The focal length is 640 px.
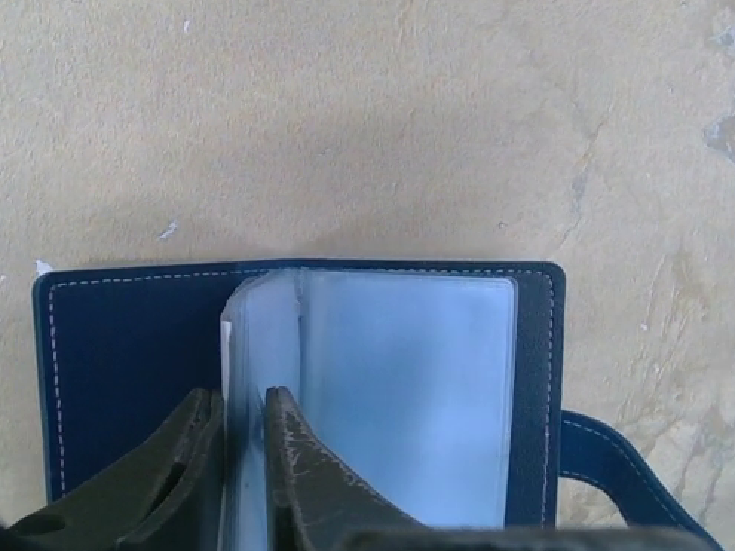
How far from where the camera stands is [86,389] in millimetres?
151

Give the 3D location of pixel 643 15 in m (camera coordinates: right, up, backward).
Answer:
(0.101, 0.097, -0.256)

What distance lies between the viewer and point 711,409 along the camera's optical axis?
0.290 meters

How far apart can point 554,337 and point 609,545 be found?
0.165m

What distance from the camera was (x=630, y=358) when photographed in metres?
0.267

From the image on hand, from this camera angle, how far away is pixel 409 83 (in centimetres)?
21.4

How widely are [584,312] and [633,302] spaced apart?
0.024 m

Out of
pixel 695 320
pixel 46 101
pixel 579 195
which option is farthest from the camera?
pixel 695 320

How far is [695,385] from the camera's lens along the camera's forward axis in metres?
0.284

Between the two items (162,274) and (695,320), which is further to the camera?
(695,320)

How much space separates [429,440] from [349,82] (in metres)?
0.114

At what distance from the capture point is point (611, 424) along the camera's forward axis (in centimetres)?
26.5

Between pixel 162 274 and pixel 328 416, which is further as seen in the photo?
pixel 328 416

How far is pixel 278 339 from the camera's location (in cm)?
17.2

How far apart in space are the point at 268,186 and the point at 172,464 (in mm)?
117

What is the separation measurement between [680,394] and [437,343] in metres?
0.140

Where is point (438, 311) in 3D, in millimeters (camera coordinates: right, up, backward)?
(20, -11, -197)

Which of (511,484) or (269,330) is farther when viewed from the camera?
(511,484)

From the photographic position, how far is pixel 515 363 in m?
0.195

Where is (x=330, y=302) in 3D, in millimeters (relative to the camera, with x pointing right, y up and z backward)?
(-12, -8, -194)

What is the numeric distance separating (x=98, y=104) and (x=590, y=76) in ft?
0.572

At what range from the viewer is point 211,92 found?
0.185 m

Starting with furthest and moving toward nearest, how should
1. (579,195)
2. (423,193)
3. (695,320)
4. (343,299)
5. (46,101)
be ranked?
(695,320), (579,195), (423,193), (343,299), (46,101)
